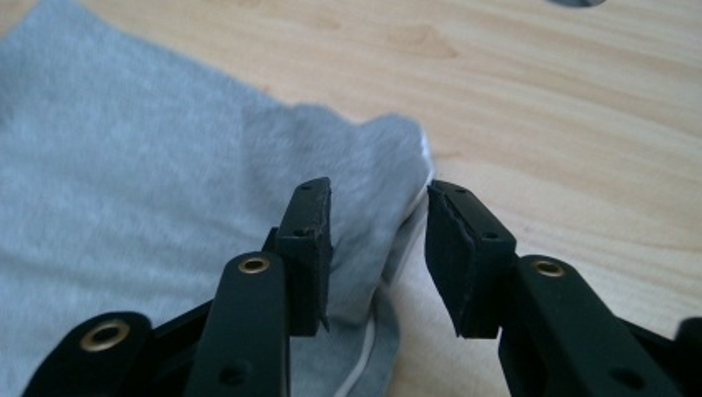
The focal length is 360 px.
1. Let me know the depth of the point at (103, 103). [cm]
around 16.9 cm
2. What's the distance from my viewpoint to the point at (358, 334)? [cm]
around 11.4 cm
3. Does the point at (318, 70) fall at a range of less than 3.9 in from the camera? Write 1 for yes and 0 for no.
0
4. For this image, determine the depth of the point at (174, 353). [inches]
around 2.5 in
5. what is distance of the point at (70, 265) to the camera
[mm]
around 135 mm
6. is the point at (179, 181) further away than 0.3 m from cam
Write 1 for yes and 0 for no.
0
